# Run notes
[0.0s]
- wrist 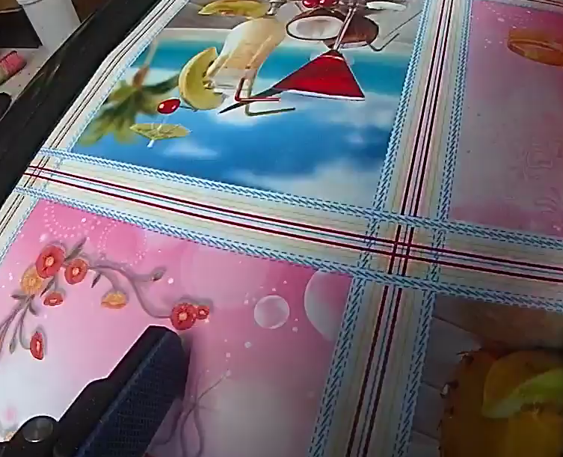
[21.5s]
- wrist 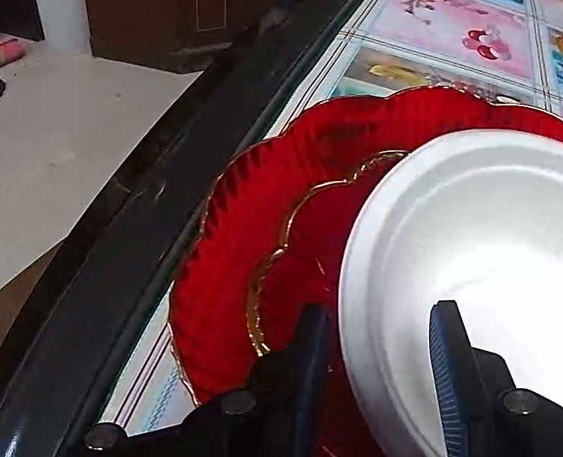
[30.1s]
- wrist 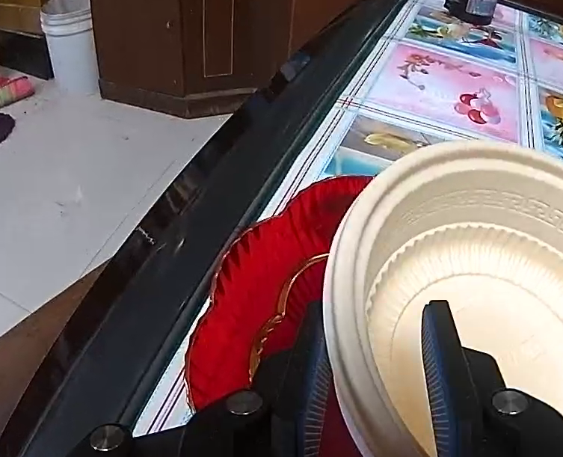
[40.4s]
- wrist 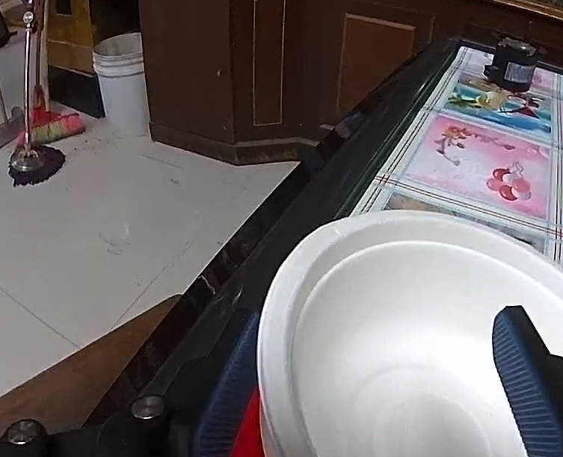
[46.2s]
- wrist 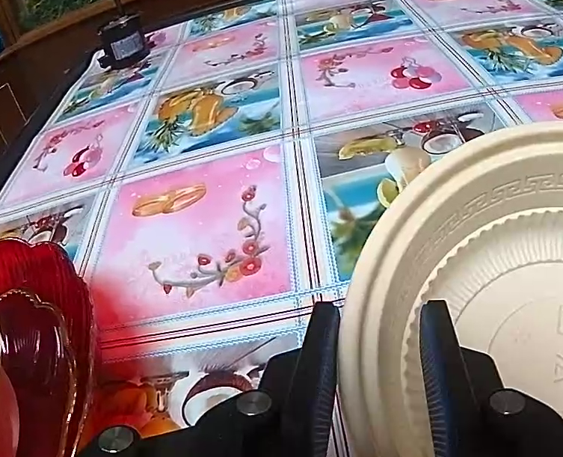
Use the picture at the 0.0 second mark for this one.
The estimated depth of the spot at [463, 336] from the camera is 11 centimetres.
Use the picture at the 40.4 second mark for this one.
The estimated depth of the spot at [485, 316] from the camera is 17 centimetres.
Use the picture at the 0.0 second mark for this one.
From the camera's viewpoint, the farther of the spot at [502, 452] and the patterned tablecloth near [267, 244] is the patterned tablecloth near [267, 244].
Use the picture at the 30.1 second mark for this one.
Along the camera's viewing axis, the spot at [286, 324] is 16 centimetres out.
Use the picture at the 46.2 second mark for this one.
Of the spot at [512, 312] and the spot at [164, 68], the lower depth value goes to the spot at [512, 312].
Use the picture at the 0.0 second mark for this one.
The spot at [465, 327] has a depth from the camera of 11 centimetres.
